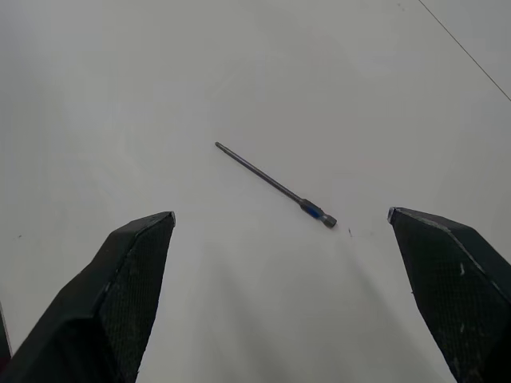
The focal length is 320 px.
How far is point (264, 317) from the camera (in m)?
0.160
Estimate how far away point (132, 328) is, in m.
0.069
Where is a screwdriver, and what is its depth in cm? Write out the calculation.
Position in the image: (307, 207)
Endpoints: (215, 145), (334, 224)
Size in the image = √((334 − 215)² + (224 − 145)²) = 143 px
Physical size ≈ 9.3 cm
Distance from the camera = focal length × physical size ÷ size in the image = 320 × 9.3 ÷ 143 = 20.8 cm
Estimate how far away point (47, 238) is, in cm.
18.3
